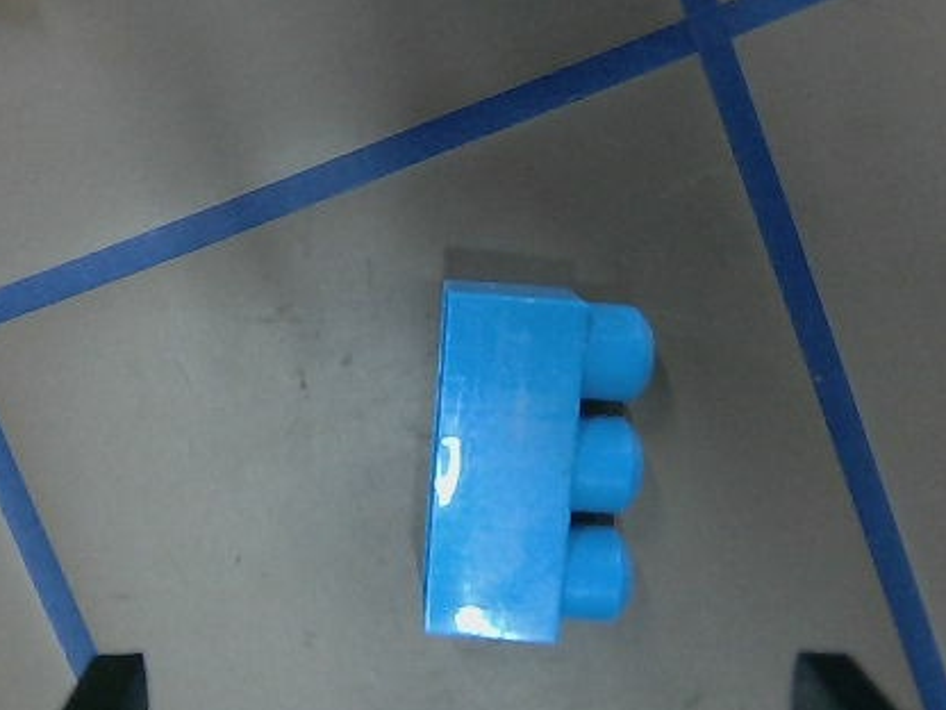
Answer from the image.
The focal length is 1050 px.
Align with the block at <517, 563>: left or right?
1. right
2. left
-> 1. right
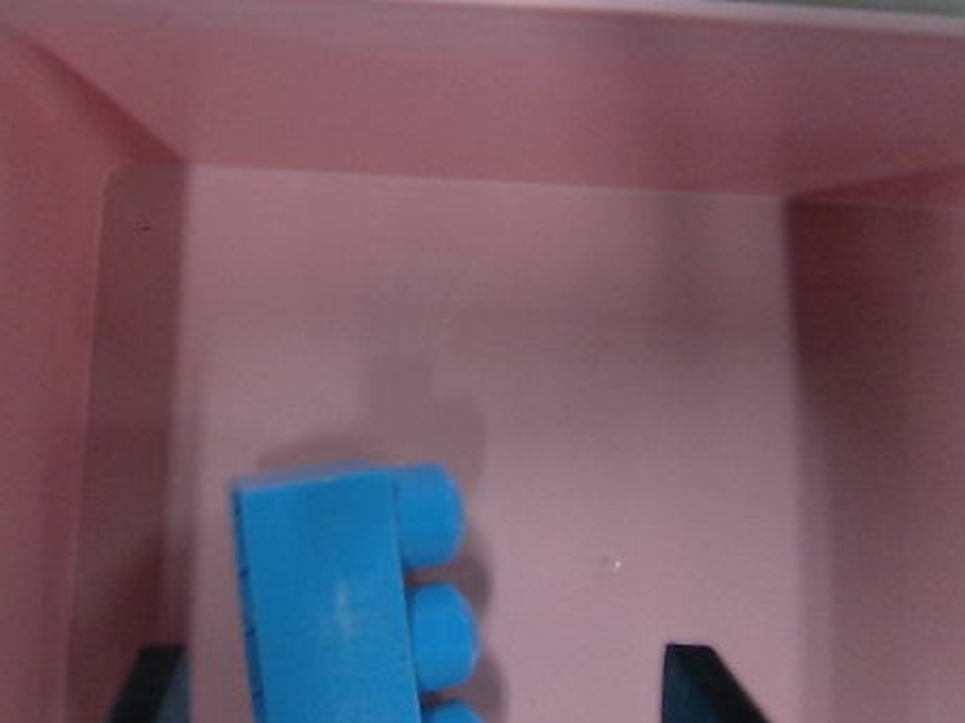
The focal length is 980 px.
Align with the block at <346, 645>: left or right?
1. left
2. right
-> 1. left
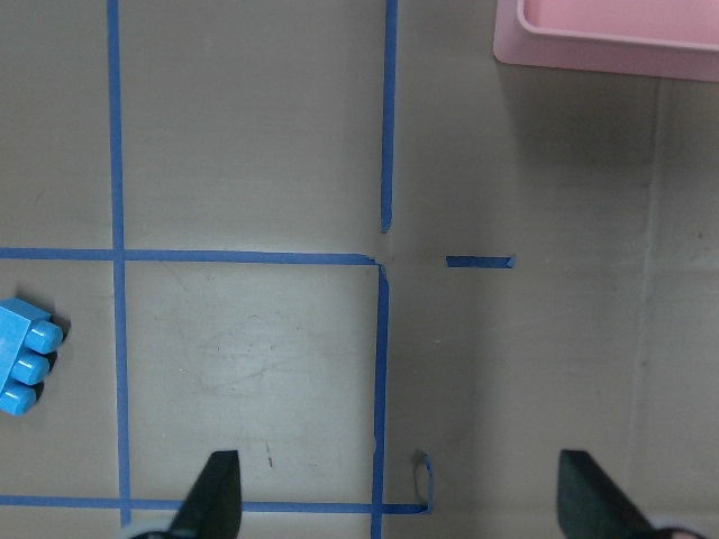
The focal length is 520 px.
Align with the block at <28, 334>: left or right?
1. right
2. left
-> 2. left
